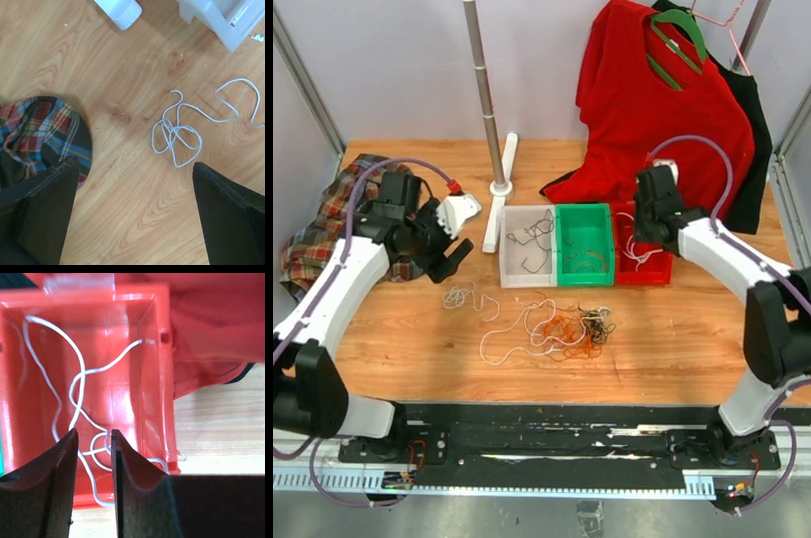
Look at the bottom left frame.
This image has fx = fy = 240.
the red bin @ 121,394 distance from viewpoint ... 235 millimetres
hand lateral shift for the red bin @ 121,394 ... 22 millimetres right
